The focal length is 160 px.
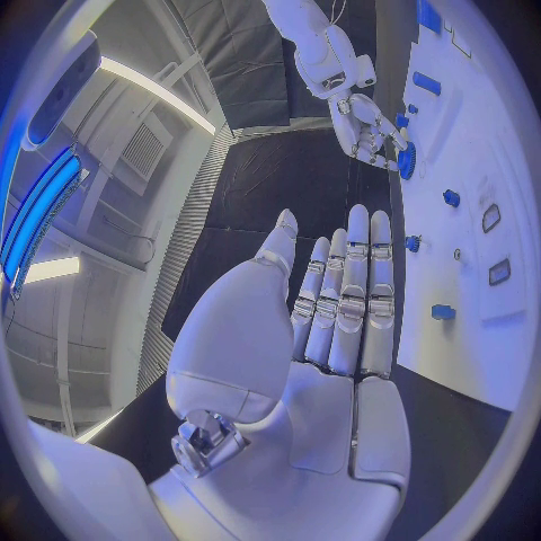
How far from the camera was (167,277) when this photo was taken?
125.2 cm

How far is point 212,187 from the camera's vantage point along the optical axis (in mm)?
1234

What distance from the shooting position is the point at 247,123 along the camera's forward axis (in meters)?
1.109

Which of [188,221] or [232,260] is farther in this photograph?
[188,221]

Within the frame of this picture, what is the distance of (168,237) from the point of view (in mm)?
1388

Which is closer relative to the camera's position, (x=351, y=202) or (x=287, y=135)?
(x=351, y=202)

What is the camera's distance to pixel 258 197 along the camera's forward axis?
96.1 centimetres

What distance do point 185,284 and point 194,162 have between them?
4.020ft

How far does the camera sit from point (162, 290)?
125.0cm

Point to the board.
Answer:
[473, 339]

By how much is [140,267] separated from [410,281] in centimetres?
234.0

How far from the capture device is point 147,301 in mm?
1346

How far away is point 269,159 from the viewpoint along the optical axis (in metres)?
1.011

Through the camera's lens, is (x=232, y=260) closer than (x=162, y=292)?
Yes

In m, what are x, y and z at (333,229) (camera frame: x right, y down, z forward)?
(0.299, -0.174, 0.732)

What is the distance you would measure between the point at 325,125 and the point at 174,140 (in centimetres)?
234.8

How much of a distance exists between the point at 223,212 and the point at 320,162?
28.33 inches

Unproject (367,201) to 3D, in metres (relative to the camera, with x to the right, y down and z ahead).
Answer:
(0.493, -0.299, 0.687)
